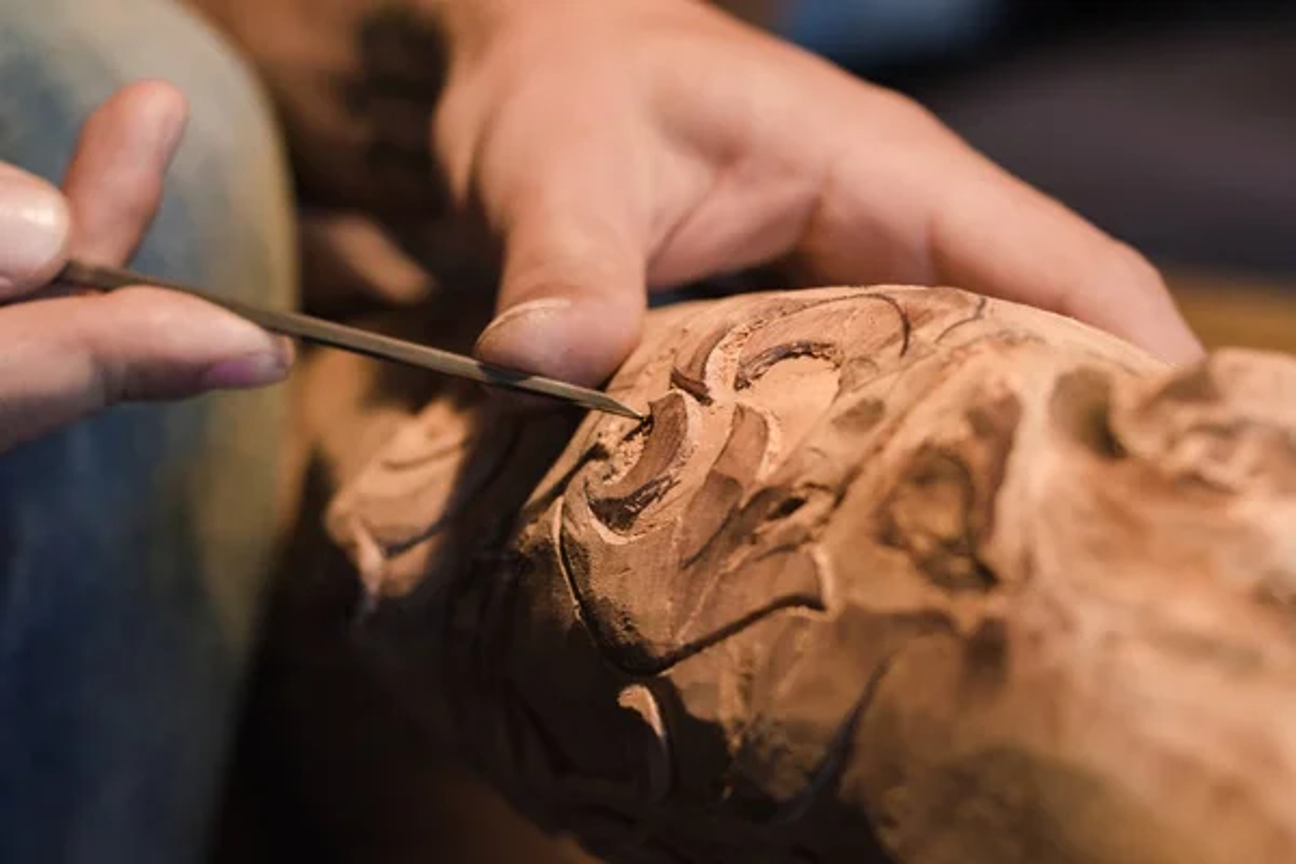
distance from camera to the carving tool?
Answer: 11.6in.
